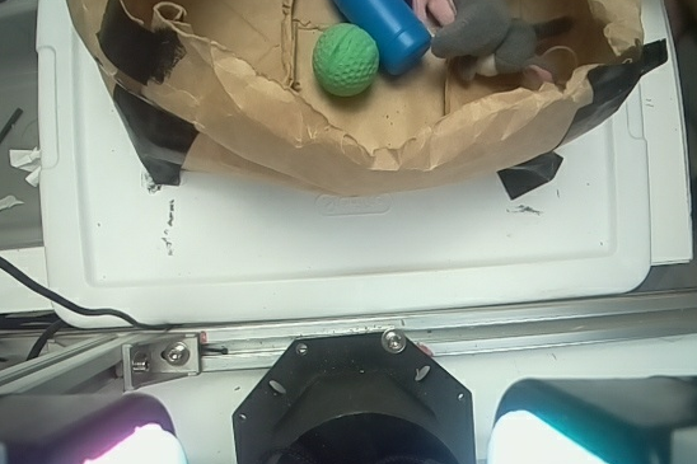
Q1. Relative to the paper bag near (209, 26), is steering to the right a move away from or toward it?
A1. away from

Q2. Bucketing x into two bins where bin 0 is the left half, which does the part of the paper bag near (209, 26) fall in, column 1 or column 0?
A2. column 0

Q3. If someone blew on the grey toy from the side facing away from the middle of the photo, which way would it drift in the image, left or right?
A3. left

